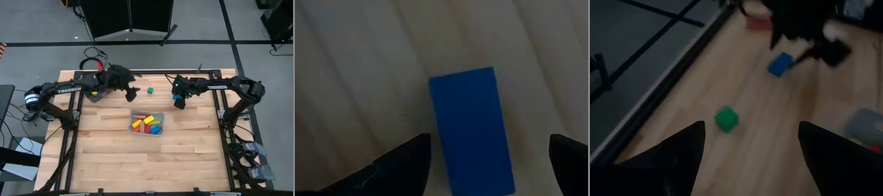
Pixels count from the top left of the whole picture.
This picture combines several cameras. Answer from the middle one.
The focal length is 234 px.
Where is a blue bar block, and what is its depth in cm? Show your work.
Position in the image: (471, 137)
Opposite edges: (442, 142), (505, 131)
Size in pixels = sqrt((505 - 442)^2 + (142 - 131)^2) = 64 px
Actual size: about 2.9 cm
Distance from the camera = focal length * actual size / size in pixels = 234 * 2.9 / 64 = 10.6 cm
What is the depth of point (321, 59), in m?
0.11
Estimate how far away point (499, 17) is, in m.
0.12
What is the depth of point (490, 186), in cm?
10.7
